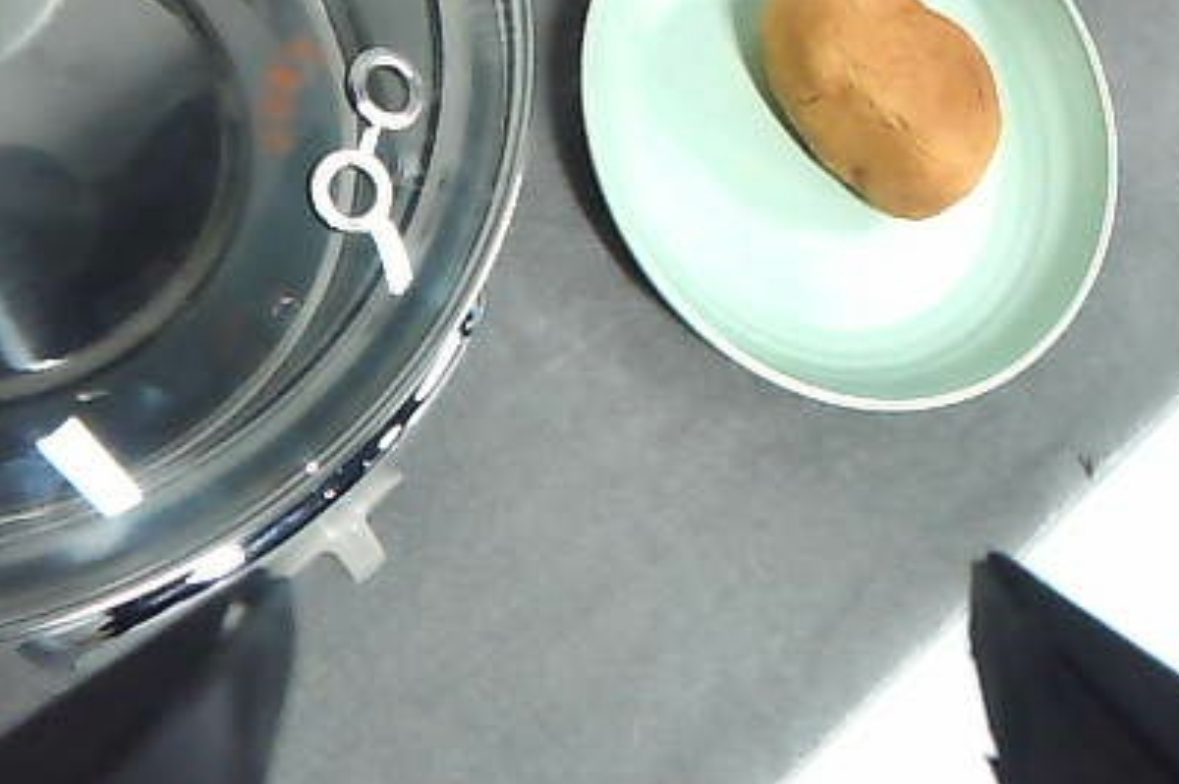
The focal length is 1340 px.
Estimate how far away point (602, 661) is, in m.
0.40
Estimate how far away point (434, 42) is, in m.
0.30
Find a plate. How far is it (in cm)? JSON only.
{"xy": [685, 204], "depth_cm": 44.6}
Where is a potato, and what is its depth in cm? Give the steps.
Location: (882, 86)
Edge pixels: (817, 158), (935, 10)
Size in the image = √((935 - 817)² + (158 - 10)²) = 189 px
Real size ≈ 6.3 cm
Depth = focal length · real size / size in the image = 1340 · 6.3 / 189 = 44.7 cm
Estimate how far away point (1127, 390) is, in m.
0.49
